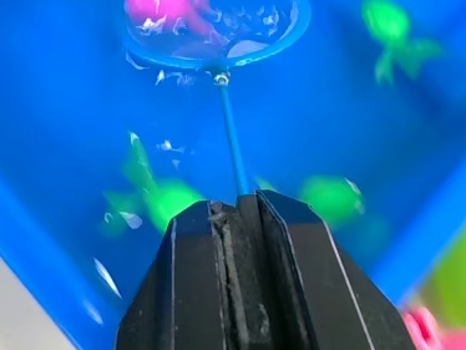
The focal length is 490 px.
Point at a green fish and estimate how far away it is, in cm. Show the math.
Location: (389, 23)
Edge pixels: (396, 3), (411, 79)
Span in pixels = √((411 - 396)² + (79 - 3)²) = 77 px
Physical span ≈ 3.4 cm
Depth = focal length × physical span / span in pixels = 490 × 3.4 / 77 = 21.6 cm
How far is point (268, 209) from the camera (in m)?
0.080
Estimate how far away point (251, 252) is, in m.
0.075
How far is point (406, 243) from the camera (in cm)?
11.9
